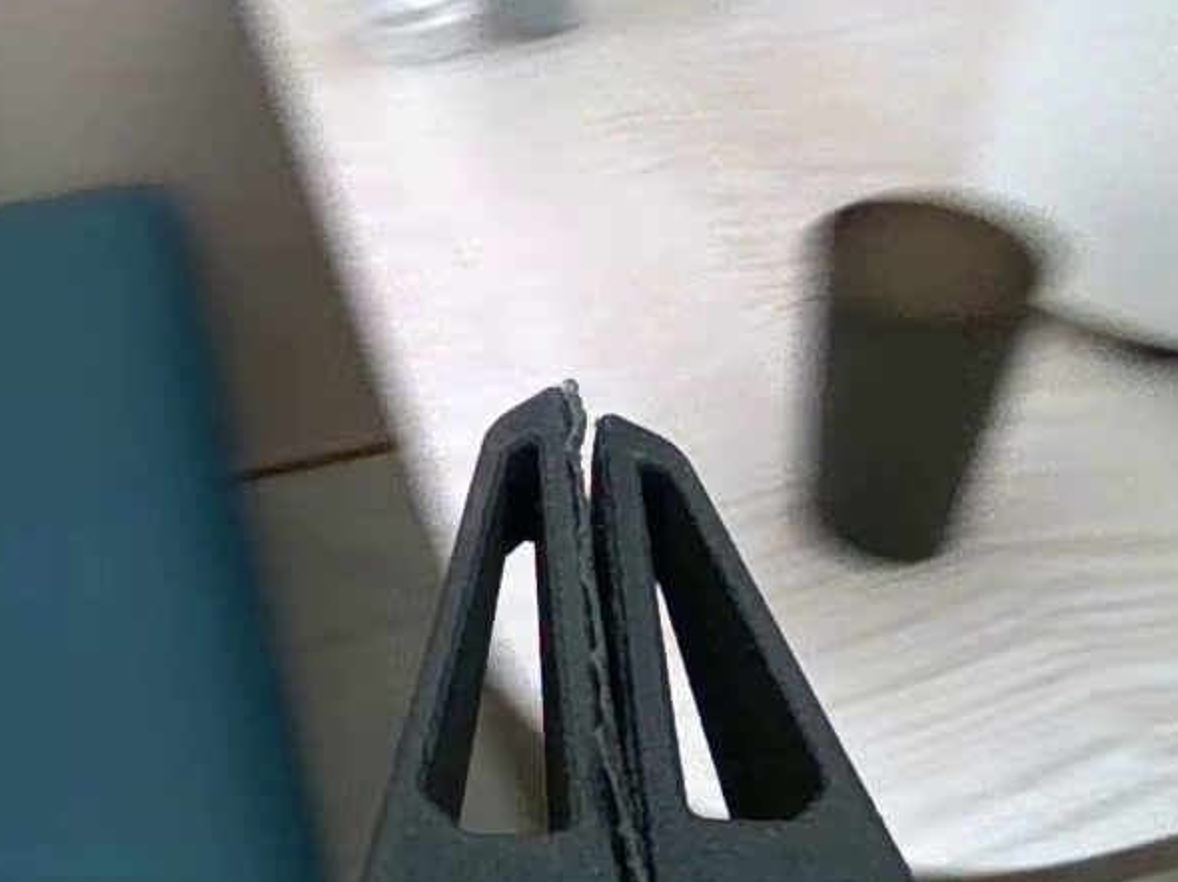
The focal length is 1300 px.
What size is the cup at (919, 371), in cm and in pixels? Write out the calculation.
Actual size ~ 13.0 cm
Edge pixels: (908, 561), (930, 197)
Apparent size = sqrt((930 - 908)**2 + (561 - 197)**2) = 365 px
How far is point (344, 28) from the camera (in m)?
0.956
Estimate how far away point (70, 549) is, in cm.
102.3
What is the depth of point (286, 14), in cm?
98.6
